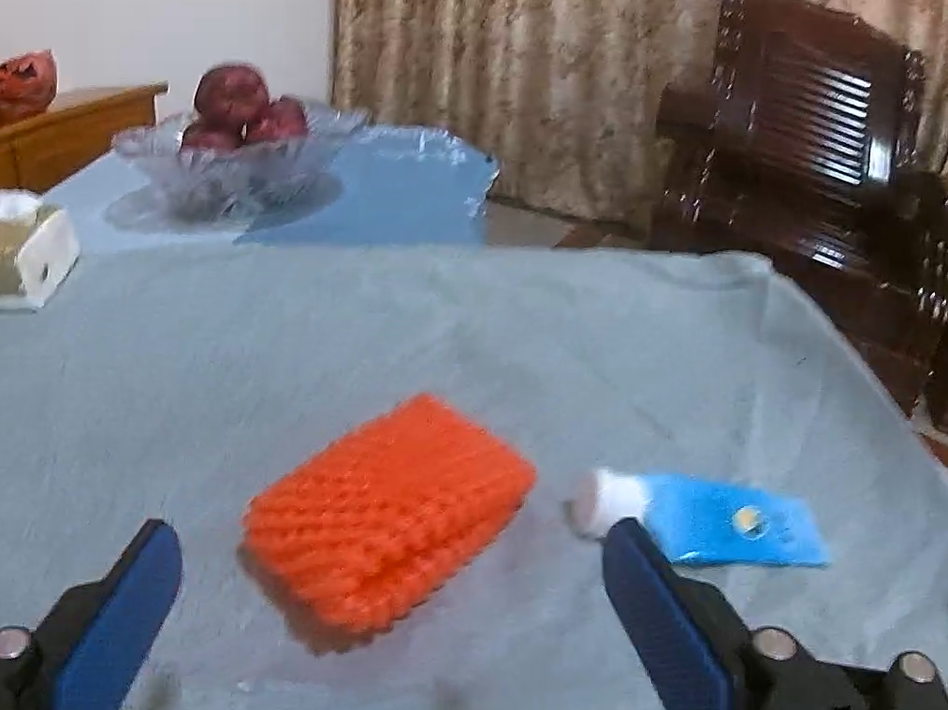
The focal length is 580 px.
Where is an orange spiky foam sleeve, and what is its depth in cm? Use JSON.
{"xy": [388, 515], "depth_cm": 19.0}
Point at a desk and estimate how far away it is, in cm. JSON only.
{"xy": [107, 417], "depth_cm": 28.7}
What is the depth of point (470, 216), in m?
0.573
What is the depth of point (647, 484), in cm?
22.4
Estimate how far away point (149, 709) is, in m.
0.160
